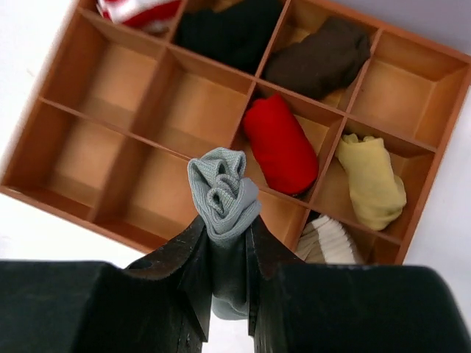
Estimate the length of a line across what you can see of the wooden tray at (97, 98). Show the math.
True size ≈ 36.1 cm
Opposite edges: (28, 115), (449, 137)
Size in pixels = √((449 − 28)² + (137 − 115)²) = 422 px
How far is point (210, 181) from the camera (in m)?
0.129
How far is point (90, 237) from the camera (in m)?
0.289
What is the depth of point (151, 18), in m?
0.263
